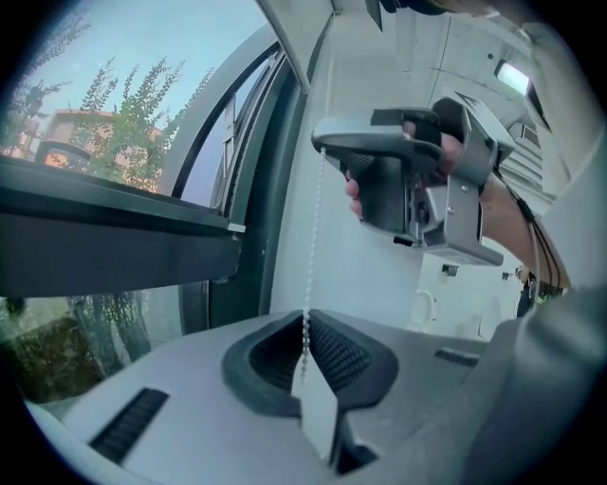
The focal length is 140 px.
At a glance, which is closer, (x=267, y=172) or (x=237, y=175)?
(x=237, y=175)

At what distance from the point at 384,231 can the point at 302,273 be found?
14.7 centimetres

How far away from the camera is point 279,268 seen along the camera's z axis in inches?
9.70

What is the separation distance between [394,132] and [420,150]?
2.5cm

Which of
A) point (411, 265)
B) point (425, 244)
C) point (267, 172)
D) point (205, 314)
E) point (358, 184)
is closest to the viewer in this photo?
point (425, 244)

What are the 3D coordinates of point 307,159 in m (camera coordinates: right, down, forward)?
(0.006, -0.150, 0.242)

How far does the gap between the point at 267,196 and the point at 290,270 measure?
0.129m

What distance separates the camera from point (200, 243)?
159 mm

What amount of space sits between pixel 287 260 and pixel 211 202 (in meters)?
0.208

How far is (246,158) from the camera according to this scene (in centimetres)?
18.6

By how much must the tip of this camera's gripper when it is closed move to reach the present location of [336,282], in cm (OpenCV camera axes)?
(4.1, 1.2, 10.3)

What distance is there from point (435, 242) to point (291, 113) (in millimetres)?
308

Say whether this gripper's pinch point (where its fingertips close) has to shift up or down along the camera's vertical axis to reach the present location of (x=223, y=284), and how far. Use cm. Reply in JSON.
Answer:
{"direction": "down", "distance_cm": 3.0}

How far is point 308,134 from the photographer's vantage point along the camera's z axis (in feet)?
0.804

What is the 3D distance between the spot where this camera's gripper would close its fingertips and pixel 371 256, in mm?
128

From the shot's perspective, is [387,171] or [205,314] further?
[205,314]

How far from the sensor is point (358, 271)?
0.663ft

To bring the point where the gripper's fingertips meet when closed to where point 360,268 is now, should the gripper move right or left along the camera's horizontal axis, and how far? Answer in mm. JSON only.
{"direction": "right", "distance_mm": 75}

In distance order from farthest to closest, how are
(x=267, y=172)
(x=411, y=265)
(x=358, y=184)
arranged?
(x=267, y=172) > (x=411, y=265) > (x=358, y=184)

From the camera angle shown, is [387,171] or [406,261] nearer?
[387,171]

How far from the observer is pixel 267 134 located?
229 millimetres

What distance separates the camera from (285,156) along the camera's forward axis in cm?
22.8

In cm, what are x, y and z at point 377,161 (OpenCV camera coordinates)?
(6.9, -7.5, 11.5)

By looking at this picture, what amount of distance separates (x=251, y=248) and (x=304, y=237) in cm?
8.9

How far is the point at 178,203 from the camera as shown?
0.414 ft

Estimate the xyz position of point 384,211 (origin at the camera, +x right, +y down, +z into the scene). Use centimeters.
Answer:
(7.6, -2.8, 12.4)

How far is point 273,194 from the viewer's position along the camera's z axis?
217 mm
